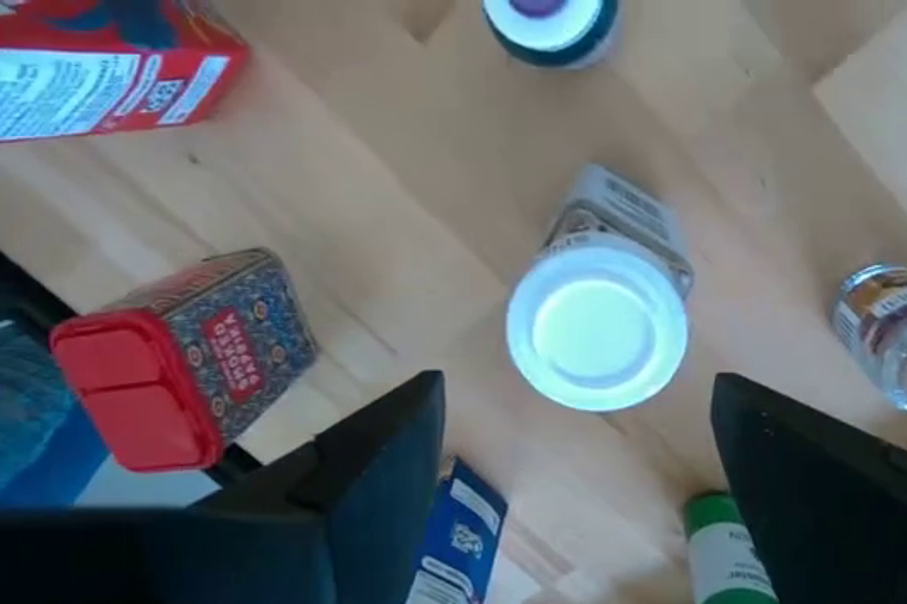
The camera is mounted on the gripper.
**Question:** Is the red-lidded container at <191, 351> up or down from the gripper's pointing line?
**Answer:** Down.

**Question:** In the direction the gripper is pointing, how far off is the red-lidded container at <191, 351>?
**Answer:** Roughly 88 millimeters.

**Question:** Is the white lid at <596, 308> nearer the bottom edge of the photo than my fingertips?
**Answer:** No.

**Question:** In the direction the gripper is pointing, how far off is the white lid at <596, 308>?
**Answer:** Roughly 28 millimeters.

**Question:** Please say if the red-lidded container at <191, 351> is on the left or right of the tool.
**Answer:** Left.

